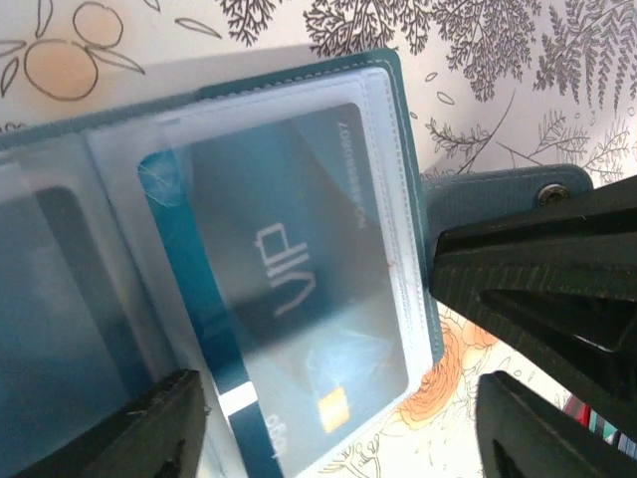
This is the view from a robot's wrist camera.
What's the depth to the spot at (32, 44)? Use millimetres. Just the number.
77

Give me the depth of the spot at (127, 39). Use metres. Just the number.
0.085

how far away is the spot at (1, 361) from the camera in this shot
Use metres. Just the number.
0.073

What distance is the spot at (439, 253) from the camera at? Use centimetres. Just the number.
13.7

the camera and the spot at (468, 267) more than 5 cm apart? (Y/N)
Y

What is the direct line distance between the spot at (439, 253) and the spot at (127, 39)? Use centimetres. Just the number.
10.2

